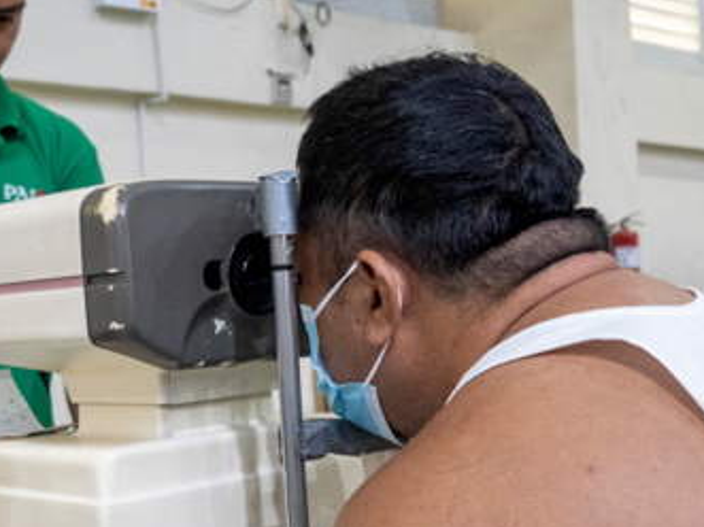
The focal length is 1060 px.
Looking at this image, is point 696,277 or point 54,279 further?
point 696,277

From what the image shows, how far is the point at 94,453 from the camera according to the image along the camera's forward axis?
0.79 m

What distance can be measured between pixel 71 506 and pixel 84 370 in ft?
0.54

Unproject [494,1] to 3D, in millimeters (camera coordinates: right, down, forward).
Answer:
(682, -1272, 5430)

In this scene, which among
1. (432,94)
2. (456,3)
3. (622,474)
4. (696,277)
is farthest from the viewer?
(696,277)

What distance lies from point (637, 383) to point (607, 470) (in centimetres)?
8

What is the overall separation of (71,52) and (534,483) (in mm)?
3411

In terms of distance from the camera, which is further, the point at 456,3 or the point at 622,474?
the point at 456,3

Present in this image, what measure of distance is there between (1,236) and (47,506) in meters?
0.23

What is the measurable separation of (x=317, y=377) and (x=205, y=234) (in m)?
0.19

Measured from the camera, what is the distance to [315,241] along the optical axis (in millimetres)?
850

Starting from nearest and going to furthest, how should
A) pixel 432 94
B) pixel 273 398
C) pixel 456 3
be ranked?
pixel 432 94 → pixel 273 398 → pixel 456 3

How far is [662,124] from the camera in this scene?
6.31m

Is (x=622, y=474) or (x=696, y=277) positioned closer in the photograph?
(x=622, y=474)

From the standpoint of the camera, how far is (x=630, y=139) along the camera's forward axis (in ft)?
17.9

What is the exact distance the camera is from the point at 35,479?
0.83 metres

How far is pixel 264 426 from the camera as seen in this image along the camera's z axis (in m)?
0.92

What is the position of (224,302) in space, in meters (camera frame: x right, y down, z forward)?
(-0.10, 0.03, 0.87)

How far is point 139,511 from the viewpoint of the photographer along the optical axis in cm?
78

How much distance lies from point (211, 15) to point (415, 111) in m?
3.58

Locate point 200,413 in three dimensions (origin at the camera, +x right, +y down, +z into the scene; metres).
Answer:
(-0.13, 0.13, 0.89)

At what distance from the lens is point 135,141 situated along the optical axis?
4.05 m

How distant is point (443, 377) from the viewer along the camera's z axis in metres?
0.84
